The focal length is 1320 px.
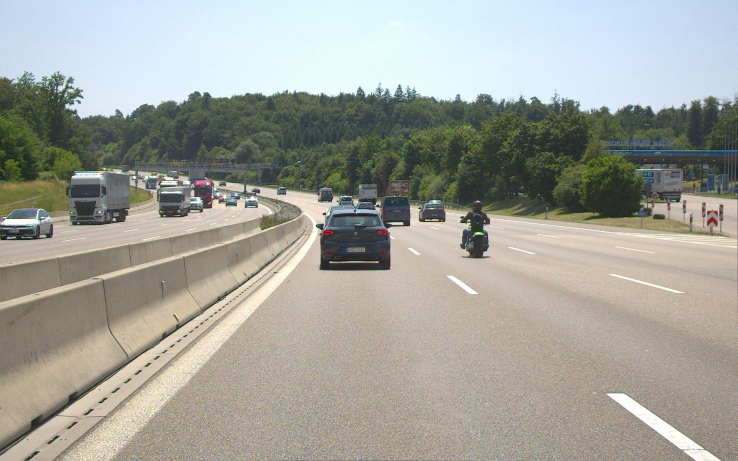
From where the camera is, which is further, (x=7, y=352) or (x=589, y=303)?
(x=589, y=303)

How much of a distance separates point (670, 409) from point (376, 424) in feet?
7.79

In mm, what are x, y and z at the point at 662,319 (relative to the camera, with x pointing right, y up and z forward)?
(3948, -1240, 17582)

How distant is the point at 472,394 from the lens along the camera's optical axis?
1058 cm

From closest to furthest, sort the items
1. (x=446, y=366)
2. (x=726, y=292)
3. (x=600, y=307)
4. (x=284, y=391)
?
1. (x=284, y=391)
2. (x=446, y=366)
3. (x=600, y=307)
4. (x=726, y=292)

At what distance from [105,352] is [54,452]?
333 cm

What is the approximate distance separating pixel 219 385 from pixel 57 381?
170 cm

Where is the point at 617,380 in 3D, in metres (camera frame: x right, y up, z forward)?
(2.19, -1.33, 11.45)

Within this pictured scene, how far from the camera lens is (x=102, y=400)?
10.3 meters

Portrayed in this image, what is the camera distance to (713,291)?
898 inches

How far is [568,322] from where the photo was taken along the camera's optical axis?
17.0 m

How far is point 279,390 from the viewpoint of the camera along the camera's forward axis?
10.8m

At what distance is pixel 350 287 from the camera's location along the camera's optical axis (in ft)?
79.4

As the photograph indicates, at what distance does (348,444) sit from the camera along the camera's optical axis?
844cm

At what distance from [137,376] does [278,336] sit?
11.4 feet

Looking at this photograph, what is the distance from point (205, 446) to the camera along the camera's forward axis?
8295 mm

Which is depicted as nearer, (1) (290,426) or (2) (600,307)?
(1) (290,426)

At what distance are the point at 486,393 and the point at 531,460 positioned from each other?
2.86 meters

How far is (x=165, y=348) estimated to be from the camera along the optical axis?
45.7 feet

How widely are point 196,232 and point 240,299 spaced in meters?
12.1

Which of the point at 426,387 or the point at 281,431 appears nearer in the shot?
the point at 281,431

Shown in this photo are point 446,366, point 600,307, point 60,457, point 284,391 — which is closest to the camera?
point 60,457

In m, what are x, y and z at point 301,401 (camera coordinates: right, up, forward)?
(-0.50, -1.34, 10.16)
